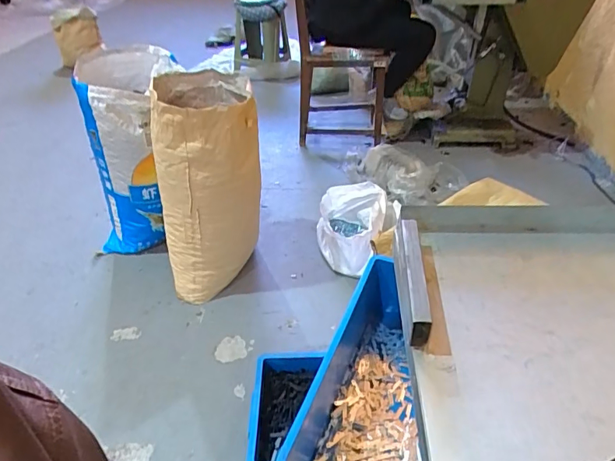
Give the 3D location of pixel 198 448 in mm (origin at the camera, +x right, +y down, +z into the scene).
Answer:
(-301, 604, 1281)

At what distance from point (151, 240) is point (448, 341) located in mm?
1562

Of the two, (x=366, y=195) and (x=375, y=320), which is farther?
(x=366, y=195)

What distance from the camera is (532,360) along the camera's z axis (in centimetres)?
46.1

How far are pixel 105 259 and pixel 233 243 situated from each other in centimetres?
61.9

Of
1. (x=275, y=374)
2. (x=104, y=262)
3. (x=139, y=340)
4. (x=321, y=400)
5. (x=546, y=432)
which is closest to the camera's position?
(x=546, y=432)

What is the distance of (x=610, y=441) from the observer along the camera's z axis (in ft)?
1.286

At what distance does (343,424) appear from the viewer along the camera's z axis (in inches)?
40.57

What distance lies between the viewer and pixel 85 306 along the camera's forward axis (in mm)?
1717

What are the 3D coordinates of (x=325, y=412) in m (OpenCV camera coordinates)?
(0.042, 0.413, 1.047)

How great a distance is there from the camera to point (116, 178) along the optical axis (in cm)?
161.0

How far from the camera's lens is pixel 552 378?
44.2 cm

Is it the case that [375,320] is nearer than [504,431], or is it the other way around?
[504,431]

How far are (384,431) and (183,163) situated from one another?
896 millimetres

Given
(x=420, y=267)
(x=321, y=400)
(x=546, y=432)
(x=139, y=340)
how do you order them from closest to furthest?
(x=546, y=432) → (x=420, y=267) → (x=321, y=400) → (x=139, y=340)

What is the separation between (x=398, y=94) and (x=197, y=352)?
192.5 centimetres

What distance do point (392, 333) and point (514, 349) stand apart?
778 mm

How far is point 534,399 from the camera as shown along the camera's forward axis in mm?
426

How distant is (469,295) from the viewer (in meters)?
0.531

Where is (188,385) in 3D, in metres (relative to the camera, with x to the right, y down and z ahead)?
(-0.365, 0.472, 1.408)

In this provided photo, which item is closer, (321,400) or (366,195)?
(321,400)

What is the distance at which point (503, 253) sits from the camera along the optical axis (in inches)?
23.28

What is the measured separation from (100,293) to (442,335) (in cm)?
154.4
